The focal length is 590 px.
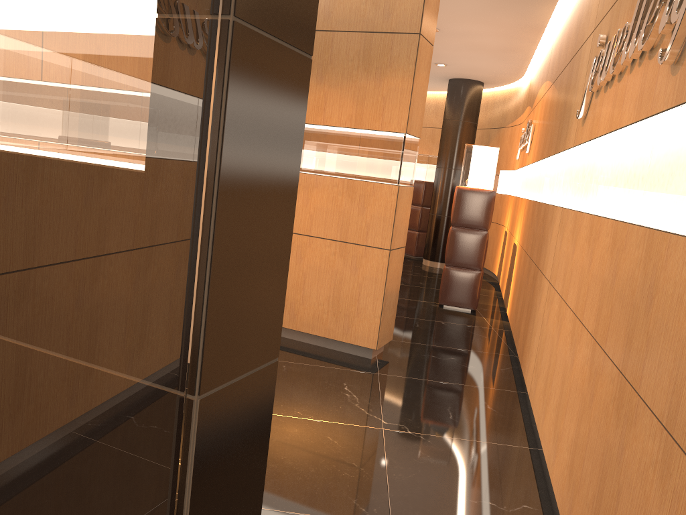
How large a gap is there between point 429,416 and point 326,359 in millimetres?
1161

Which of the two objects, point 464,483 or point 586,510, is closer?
point 586,510

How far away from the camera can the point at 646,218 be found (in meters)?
2.09

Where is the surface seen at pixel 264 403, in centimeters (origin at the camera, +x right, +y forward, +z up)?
(-23, 175, -43)

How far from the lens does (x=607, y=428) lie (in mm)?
2143

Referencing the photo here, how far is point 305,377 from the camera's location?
431 cm

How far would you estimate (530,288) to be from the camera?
509 cm

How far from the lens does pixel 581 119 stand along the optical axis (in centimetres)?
366

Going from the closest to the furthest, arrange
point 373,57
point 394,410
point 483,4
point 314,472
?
1. point 314,472
2. point 394,410
3. point 373,57
4. point 483,4

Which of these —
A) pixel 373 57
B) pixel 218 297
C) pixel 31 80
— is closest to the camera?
pixel 31 80

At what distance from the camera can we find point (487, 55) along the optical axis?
8.19 meters

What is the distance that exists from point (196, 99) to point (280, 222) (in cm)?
48

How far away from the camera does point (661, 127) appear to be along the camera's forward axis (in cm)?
208

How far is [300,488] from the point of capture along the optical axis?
9.29 feet

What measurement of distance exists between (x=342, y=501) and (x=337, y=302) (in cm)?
233

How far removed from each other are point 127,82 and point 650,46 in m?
2.09

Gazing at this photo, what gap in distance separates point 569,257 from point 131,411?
2867mm

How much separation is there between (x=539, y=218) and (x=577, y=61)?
1.38 meters

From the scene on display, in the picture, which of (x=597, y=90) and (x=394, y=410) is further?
(x=394, y=410)

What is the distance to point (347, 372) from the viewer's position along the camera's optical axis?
454 centimetres

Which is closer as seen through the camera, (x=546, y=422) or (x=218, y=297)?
(x=218, y=297)

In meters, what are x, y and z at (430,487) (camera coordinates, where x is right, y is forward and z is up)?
(0.44, 2.99, -1.16)

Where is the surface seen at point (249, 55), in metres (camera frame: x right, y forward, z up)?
(-0.22, 1.38, 0.47)
